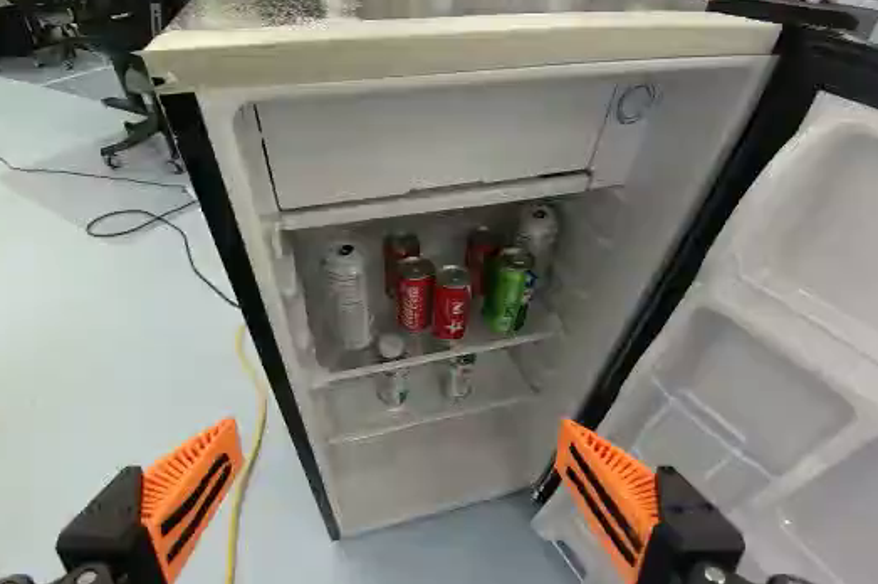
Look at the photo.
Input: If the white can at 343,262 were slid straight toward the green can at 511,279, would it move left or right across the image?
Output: right
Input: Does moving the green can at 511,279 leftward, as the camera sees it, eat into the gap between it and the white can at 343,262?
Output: yes
